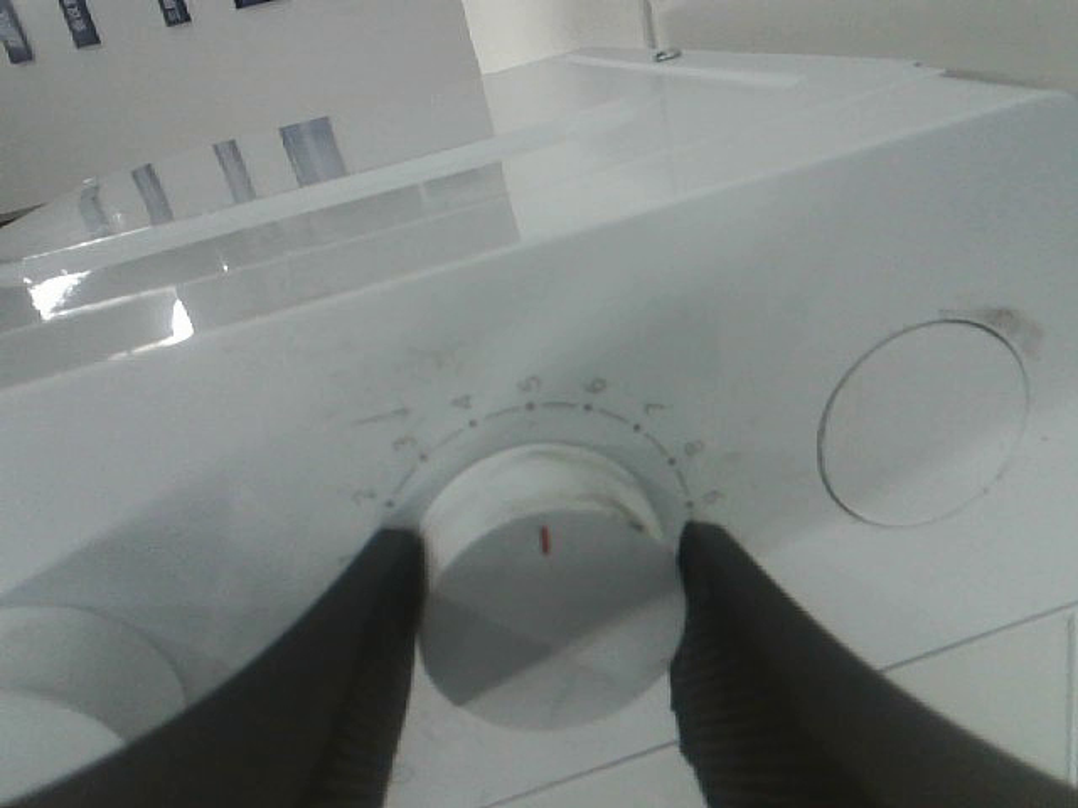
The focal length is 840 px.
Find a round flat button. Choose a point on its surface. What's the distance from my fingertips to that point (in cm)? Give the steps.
Where the fingertips would meet: at (540, 590), depth ≈ 12.0 cm
Round flat button: at (925, 423), depth ≈ 13.2 cm
Ahead = object depth − fingertip depth = 13.2 − 12.0 = 1.2 cm
Right of the fingertips ≈ 6.0 cm
Down from the fingertips ≈ -2.3 cm
Total distance = √(ahead² + right² + down²) = √(1.2² + 6.0² + (-2.3)²) = 6.5 cm
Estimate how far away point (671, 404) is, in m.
0.122
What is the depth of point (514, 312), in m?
0.113
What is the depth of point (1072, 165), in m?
0.122
